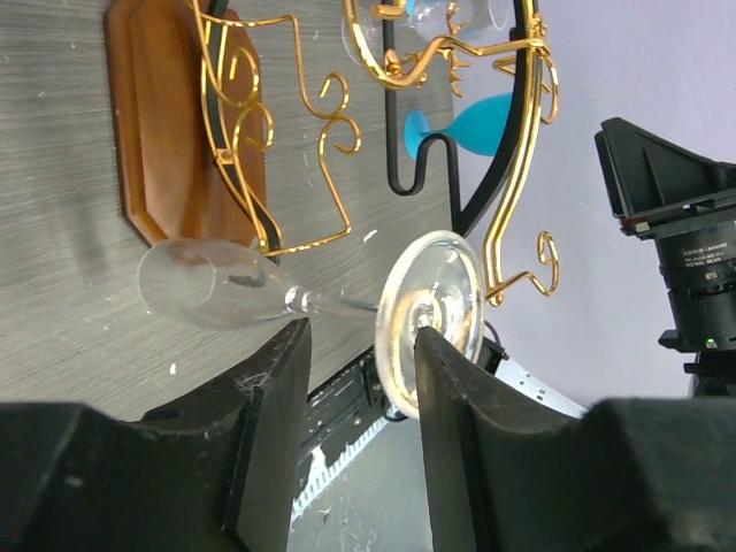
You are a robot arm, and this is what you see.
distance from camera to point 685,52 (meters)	0.62
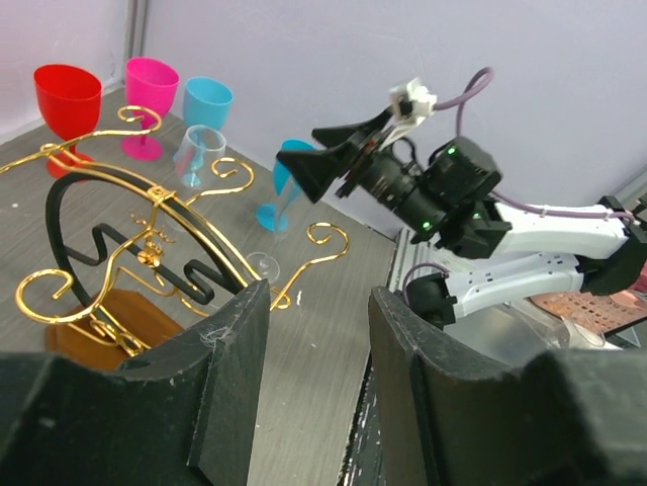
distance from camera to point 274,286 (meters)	0.69
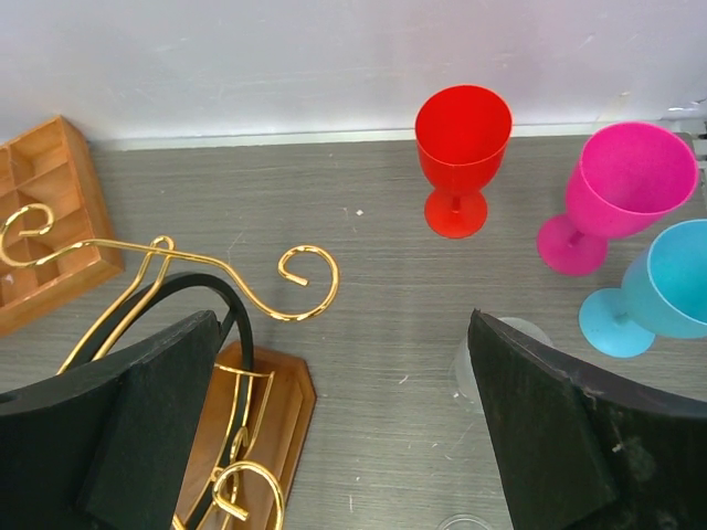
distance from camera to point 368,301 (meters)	0.51
